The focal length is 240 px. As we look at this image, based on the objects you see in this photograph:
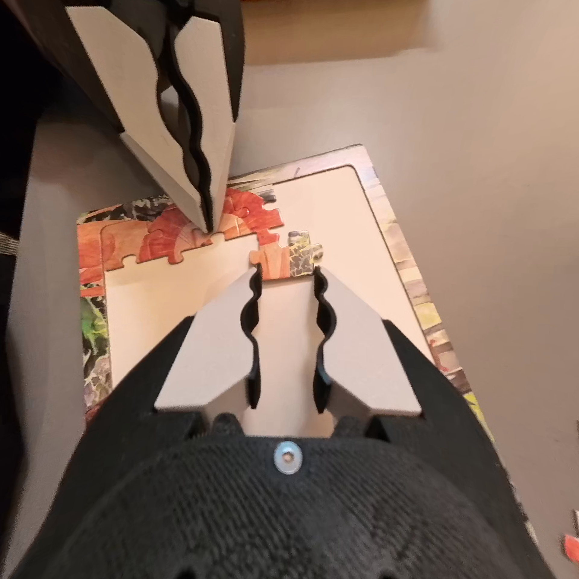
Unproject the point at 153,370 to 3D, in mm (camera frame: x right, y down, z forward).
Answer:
(-41, 24, 72)

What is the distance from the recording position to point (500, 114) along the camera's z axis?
18.6 centimetres

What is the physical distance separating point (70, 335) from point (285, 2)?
1.110 ft

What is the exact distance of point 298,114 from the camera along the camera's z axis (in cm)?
19.5

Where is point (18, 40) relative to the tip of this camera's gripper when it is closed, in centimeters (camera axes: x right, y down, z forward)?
(-19.3, -16.3, 2.0)

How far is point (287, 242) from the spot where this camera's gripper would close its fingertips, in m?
0.022

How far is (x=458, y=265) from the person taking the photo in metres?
0.157

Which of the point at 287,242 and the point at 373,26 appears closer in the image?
the point at 287,242

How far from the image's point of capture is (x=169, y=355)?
7.7cm

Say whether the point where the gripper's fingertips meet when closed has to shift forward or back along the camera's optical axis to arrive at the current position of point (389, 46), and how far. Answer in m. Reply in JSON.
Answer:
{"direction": "forward", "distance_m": 0.057}

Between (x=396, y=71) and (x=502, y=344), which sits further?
(x=396, y=71)

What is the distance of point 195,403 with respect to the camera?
6.4cm

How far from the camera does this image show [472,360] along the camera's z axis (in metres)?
0.141

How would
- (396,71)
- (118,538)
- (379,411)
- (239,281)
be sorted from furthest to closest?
(396,71)
(239,281)
(379,411)
(118,538)

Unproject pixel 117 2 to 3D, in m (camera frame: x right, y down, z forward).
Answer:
(-0.075, -0.125, 0.106)

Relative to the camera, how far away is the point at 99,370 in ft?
0.487

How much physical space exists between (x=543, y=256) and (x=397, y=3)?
258 millimetres

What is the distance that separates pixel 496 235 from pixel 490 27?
20.0 cm

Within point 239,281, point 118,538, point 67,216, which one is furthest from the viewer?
point 67,216

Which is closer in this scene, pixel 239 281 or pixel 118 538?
pixel 118 538

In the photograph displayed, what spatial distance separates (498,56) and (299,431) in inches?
12.85

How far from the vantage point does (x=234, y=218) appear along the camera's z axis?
0.566 ft

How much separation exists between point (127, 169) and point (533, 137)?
0.307m

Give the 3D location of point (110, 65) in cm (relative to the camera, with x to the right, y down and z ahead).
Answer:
(-7.7, -9.6, 10.5)

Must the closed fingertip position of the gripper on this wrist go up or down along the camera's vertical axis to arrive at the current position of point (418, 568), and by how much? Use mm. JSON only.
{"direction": "down", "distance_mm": 57}

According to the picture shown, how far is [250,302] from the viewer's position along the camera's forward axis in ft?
0.334

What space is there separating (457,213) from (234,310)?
0.165m
